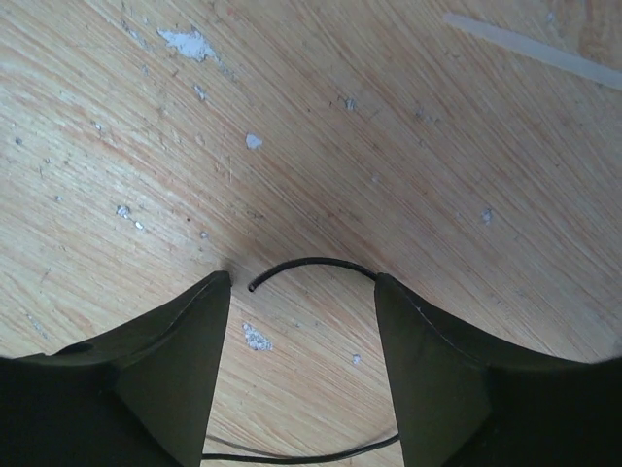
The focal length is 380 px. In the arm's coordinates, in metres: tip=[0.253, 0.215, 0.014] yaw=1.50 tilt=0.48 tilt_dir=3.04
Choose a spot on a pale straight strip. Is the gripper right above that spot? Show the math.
Pale straight strip: pixel (501, 38)
Spot straight below the gripper: (299, 275)
Gap right in the image ≈ 0.066 m
Gap up in the image ≈ 0.085 m
Image right, in the arm's axes = (cos(yaw), sin(yaw)) = (cos(1.50), sin(1.50)) = (0.071, 0.997)
Image up, in the arm's axes = (-sin(yaw), cos(yaw)) = (-0.997, 0.071)
Move = gap right × image right + gap up × image up = 0.066 × (0.071, 0.997) + 0.085 × (-0.997, 0.071) = (-0.080, 0.072) m
New position = tip + move = (0.253, 0.215) + (-0.080, 0.072) = (0.173, 0.287) m
Distance to move = √((-0.080)² + 0.072²) = 0.108 m
Lined up (within 0.02 m)? 0.108 ≥ 0.02, so no
